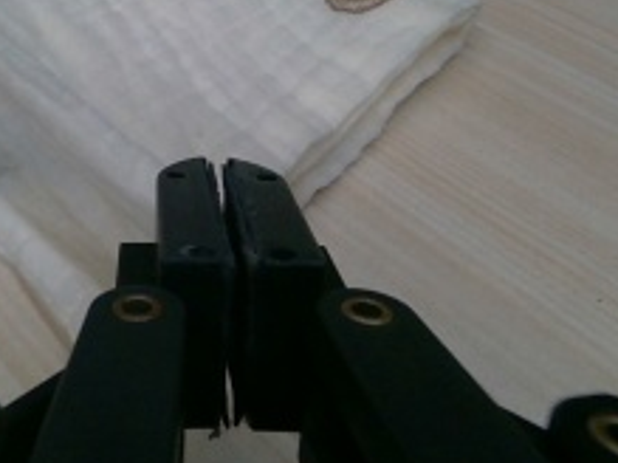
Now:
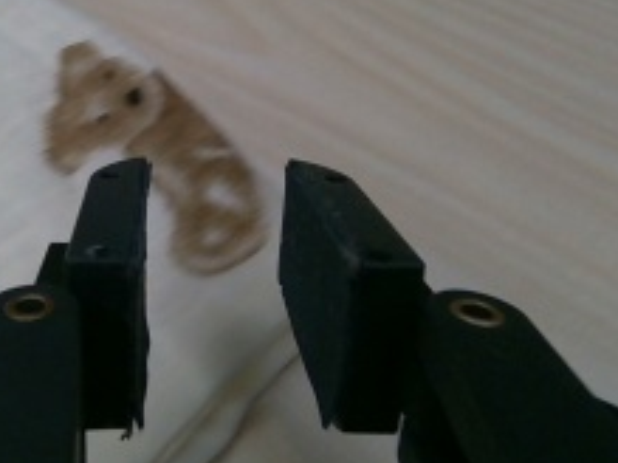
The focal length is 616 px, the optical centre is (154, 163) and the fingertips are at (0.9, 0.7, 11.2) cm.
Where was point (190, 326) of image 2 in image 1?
[351, 45]
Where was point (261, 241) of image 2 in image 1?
out of view
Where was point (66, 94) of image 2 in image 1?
out of view
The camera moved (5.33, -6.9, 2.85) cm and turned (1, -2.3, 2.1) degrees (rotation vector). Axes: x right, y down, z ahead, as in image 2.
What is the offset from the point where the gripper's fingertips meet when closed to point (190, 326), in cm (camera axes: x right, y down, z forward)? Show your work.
In image 1: (351, 45)
Lens distortion: small
Corrected for the turn = (351, 45) rotated by (-1, 2.3, -2.1) degrees = (374, 47)
Parallax in y = 47 - 326 = -279 px
Pixels from centre = 47 - 163 = -116 px
Depth = (focal length · move down - pixels from centre · move ahead) / parallax = (616 · (-6.9) - (-116) · 2.85) / (-279) = (-4250.4 - (-330.6)) / (-279) = -3919.8 / (-279) = 14.0 cm
Right of the camera = (x - centre x) · depth / focal length = (190 - 154) · 14.0 / 616 = 0.8 cm
Down from the camera = (y - centre y) · depth / focal length = (326 - 163) · 14.0 / 616 = 3.7 cm
From the fingertips = (right, down, depth) - fingertips = (0.8, 3.7, 14.0) - (0.9, 0.7, 11.2) = (-0.1, 3.0, 2.8) cm
If I closed now, would that point be between the fingertips? no
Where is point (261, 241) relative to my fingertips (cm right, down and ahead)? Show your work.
In image 1: out of view, so can't triangulate
Depth ≈ 15.1 cm
Right of the camera = (x - centre x) · depth / focal length = (261 - 154) · 15.1 / 616 = 2.6 cm
Down from the camera = (y - centre y) · depth / focal length = (241 - 163) · 15.1 / 616 = 1.9 cm
From the fingertips = (right, down, depth) - fingertips = (2.6, 1.9, 15.1) - (0.9, 0.7, 11.2) = (1.7, 1.2, 3.9) cm
If I closed now, would that point be between the fingertips? no
